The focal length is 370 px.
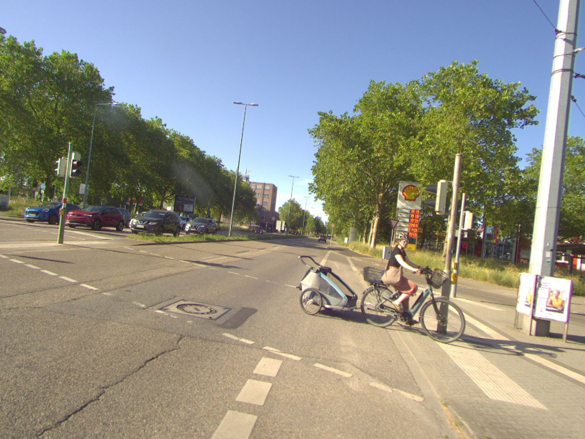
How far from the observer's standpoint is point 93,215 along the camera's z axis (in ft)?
71.2

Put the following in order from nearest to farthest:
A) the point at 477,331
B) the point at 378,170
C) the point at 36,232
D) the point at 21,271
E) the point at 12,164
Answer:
the point at 21,271
the point at 477,331
the point at 36,232
the point at 378,170
the point at 12,164

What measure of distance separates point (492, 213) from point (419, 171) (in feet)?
18.9

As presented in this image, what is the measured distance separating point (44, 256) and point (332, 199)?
42.4 metres

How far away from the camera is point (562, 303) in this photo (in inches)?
316

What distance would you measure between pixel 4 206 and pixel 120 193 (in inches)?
907

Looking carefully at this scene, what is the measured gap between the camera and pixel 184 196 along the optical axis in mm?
66464

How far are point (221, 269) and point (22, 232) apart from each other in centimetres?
881

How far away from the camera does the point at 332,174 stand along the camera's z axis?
114 feet

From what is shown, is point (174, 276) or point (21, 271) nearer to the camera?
point (21, 271)

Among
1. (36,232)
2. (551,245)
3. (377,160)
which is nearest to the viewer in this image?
(551,245)

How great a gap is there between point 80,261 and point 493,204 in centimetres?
2379

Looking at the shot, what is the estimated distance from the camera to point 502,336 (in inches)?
298

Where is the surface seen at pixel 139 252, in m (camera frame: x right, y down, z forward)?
(-5.36, 1.13, 12.89)

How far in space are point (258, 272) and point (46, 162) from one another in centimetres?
3497

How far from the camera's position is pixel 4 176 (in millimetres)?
37049

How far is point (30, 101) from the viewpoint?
3979 centimetres

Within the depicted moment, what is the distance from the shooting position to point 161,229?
23.0m

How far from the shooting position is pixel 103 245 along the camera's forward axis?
43.9 ft

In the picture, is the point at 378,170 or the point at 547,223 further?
the point at 378,170

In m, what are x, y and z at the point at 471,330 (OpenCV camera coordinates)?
(3.67, 2.20, 7.79)

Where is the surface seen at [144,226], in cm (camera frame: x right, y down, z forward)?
(-902, 45, 2234)

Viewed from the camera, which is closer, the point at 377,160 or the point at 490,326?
the point at 490,326
